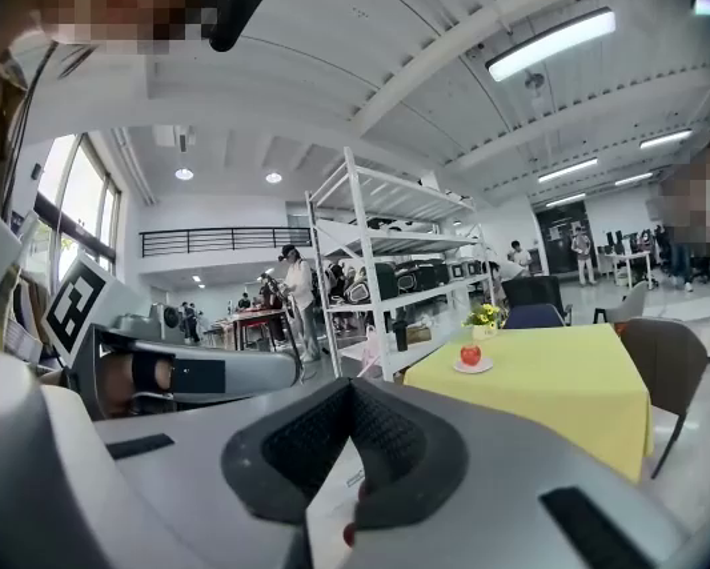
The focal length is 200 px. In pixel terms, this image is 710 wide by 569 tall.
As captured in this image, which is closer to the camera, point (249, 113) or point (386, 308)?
point (386, 308)

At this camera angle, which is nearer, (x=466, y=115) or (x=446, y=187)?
(x=466, y=115)

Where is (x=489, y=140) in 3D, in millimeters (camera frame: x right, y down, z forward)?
(2038, -2153, 2317)

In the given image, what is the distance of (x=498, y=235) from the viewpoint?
16.349ft

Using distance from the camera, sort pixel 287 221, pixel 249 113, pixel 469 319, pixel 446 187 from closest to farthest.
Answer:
1. pixel 469 319
2. pixel 249 113
3. pixel 446 187
4. pixel 287 221

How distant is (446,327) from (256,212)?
22.830 feet

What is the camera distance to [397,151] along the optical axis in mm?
2300

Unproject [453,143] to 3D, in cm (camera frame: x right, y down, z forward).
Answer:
(145.2, -205.7, 242.1)

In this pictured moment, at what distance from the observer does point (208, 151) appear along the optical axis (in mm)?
3711

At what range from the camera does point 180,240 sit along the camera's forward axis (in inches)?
203.41

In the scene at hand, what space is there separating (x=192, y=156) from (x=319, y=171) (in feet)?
11.222

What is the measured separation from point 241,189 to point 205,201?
1.321m

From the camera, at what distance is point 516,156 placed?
2.641 meters

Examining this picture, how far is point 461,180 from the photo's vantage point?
3600mm

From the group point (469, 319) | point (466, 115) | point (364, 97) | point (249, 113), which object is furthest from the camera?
point (466, 115)

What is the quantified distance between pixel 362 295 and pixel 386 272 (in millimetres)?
230

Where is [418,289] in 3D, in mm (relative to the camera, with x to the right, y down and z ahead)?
(485, 41, 1491)

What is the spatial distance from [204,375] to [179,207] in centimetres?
789.3

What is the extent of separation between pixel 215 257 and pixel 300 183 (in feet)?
12.089

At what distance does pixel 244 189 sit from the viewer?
5735 mm

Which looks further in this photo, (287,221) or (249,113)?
(287,221)

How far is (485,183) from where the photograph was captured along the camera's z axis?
147.71 inches

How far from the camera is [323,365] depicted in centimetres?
250.2
